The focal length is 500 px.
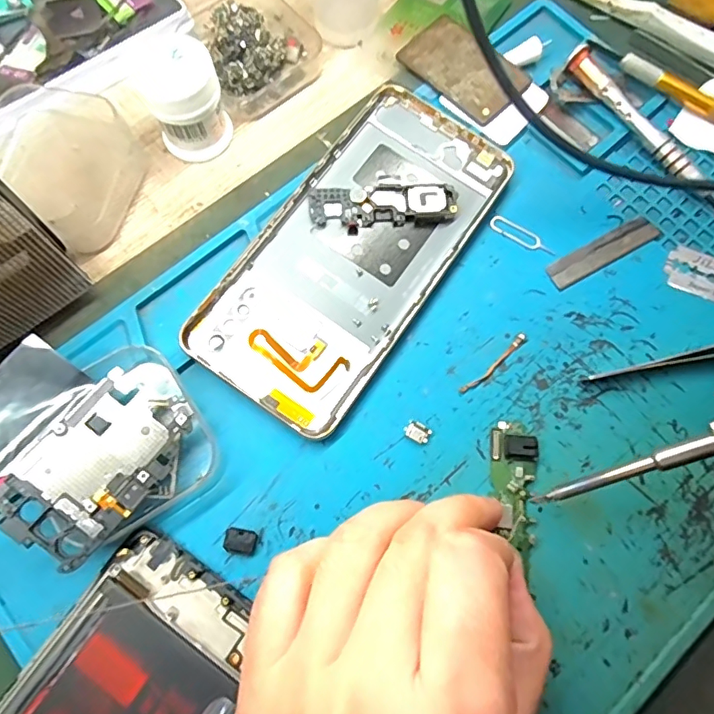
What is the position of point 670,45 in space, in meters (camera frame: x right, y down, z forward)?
(0.166, -0.165, 0.267)

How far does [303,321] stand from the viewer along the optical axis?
21.8 centimetres

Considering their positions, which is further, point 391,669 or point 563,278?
point 563,278

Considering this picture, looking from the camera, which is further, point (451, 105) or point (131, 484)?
point (451, 105)

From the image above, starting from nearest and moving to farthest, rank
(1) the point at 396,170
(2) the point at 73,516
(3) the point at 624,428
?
(2) the point at 73,516 → (3) the point at 624,428 → (1) the point at 396,170

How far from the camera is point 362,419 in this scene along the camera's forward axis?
21.0 centimetres

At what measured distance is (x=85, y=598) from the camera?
18.2cm

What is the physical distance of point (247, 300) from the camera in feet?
0.719

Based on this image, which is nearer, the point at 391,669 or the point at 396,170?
the point at 391,669

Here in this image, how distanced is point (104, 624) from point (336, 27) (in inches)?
11.52

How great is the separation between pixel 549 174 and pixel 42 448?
24.8cm

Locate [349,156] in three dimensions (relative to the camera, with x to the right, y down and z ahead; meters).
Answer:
(-0.004, -0.094, 0.237)

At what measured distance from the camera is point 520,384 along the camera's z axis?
0.707 ft

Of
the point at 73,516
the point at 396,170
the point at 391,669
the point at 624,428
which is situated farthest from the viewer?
the point at 396,170

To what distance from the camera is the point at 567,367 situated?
0.713ft

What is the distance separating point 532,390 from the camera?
214 millimetres

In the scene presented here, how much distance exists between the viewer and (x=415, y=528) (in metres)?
0.155

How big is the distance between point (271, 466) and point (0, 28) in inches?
10.87

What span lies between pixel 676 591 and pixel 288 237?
0.211 metres

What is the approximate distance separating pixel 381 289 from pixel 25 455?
152 mm

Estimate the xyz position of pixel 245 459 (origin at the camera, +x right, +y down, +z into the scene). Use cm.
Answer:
(-4.6, 4.2, 20.5)

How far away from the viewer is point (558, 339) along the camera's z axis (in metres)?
0.221

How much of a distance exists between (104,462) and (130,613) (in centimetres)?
5.4
